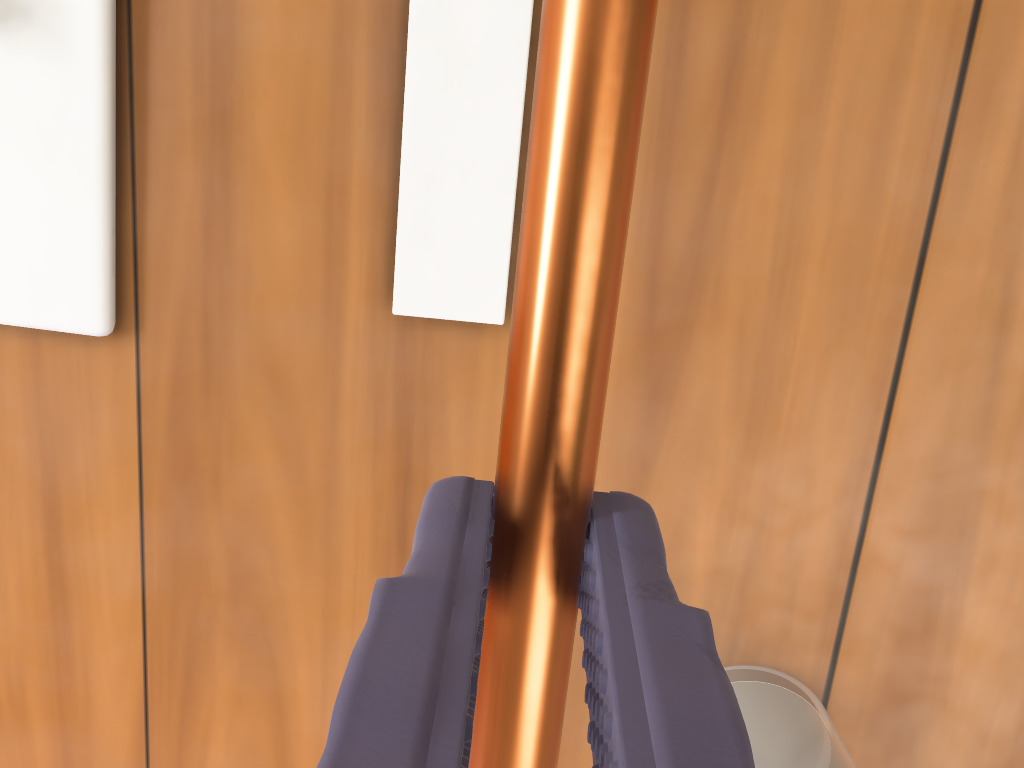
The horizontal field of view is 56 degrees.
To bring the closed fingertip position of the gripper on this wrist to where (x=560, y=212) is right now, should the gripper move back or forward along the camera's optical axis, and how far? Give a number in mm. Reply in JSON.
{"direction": "back", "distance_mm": 31}

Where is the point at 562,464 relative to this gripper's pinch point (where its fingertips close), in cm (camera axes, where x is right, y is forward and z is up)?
(0.3, -2.0, 1.3)

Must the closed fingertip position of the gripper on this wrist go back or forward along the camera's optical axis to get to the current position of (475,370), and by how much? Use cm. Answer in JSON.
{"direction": "forward", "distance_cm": 19.0}

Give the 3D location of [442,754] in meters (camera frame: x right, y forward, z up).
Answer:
(-0.007, 0.095, -0.037)

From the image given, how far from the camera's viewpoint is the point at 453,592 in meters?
0.124

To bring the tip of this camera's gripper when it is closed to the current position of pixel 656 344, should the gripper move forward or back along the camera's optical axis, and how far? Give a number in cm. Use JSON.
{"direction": "forward", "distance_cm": 18.5}

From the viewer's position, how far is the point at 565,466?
0.147 metres

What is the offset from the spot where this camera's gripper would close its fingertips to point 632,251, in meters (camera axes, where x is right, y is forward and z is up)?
(0.038, 0.175, 0.072)

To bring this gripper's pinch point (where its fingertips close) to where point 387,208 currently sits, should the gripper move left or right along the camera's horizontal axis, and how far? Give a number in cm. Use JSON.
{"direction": "left", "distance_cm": 4.8}

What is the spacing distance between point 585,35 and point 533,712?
106mm

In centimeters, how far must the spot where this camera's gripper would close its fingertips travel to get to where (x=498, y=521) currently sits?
1.5

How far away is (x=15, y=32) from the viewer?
31.5 cm

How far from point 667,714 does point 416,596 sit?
0.036 meters

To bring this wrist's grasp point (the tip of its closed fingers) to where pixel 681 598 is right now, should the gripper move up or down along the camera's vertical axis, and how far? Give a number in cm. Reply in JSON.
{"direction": "down", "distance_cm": 6.0}

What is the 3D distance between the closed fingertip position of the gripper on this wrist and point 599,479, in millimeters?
203

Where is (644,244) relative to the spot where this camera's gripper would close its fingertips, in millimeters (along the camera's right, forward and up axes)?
(43, 174, 75)

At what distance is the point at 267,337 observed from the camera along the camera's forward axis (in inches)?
13.95

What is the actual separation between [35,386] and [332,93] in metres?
0.159

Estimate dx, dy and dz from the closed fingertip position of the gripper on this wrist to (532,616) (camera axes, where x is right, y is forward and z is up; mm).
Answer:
(-1, -13, -12)

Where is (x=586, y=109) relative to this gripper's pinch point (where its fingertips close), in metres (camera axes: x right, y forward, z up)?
(0.006, -0.035, 0.062)
